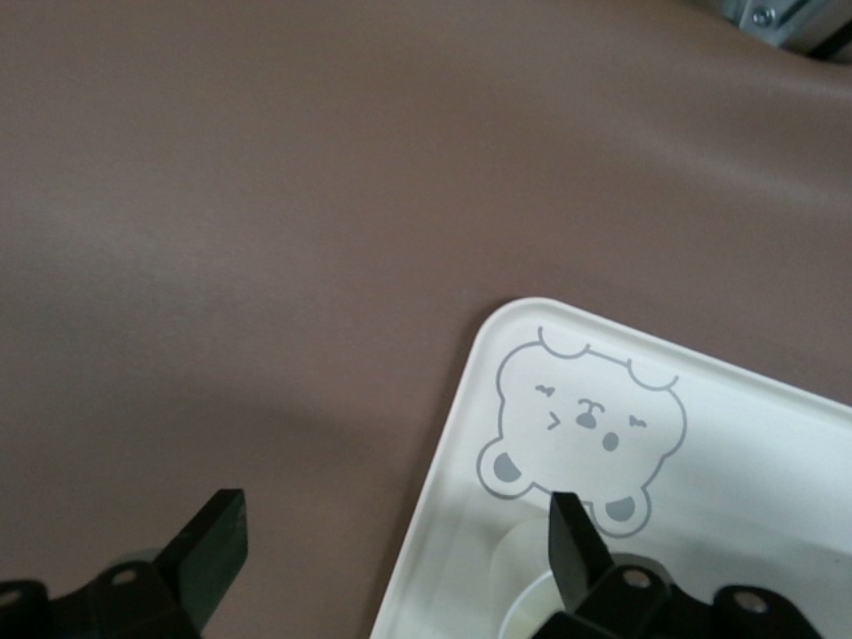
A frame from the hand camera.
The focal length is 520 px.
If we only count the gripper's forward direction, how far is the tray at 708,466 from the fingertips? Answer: Estimated 10.0 centimeters.
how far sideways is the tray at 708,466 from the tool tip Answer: 15.5 centimeters right, approximately.
